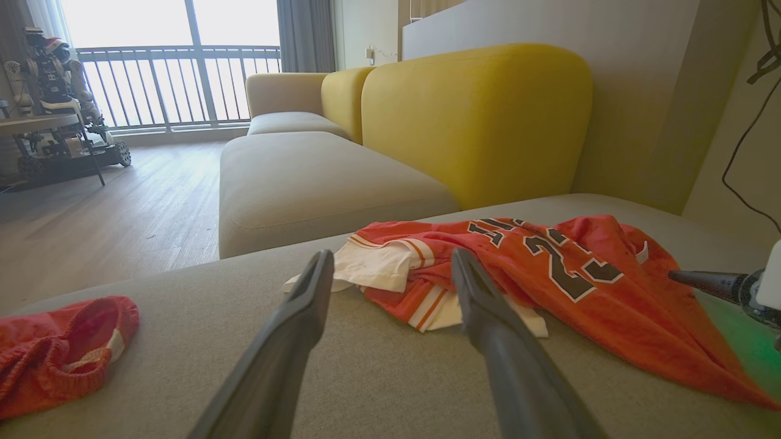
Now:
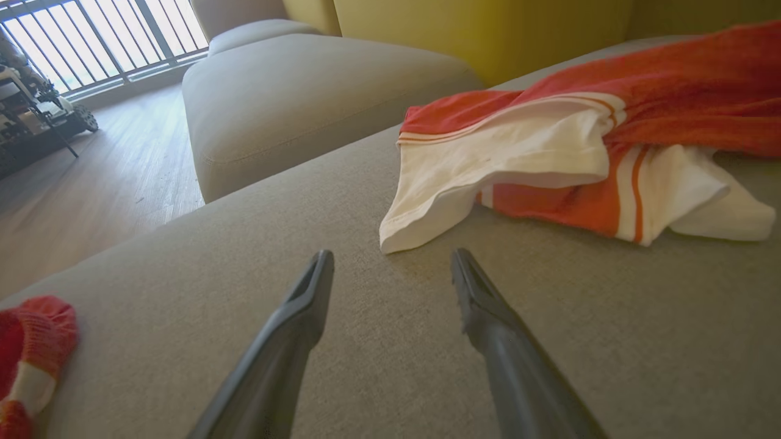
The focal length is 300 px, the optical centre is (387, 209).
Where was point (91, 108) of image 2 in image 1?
[129, 145]
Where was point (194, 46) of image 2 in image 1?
[237, 116]
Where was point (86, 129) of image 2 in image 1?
[120, 163]
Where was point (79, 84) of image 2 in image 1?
[126, 123]
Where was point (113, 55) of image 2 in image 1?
[164, 108]
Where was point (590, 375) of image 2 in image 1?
[425, 387]
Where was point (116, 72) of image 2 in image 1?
[162, 121]
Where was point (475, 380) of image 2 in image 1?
[367, 379]
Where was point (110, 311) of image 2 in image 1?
[161, 314]
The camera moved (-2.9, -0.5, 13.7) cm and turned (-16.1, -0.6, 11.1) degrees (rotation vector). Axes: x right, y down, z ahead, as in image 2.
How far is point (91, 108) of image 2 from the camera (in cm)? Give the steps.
Same point in image 1: (129, 145)
Lens distortion: too large to triangulate
Depth by eye ≈ 249.2 cm
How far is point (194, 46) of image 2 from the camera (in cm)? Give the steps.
Same point in image 1: (237, 116)
Lens distortion: small
Corrected for the turn = (237, 116) rotated by (16.1, 0.6, -11.1) degrees = (197, 50)
Parallax in y = 50 - 46 = 4 px, too small to triangulate
Depth by eye ≈ 271.0 cm
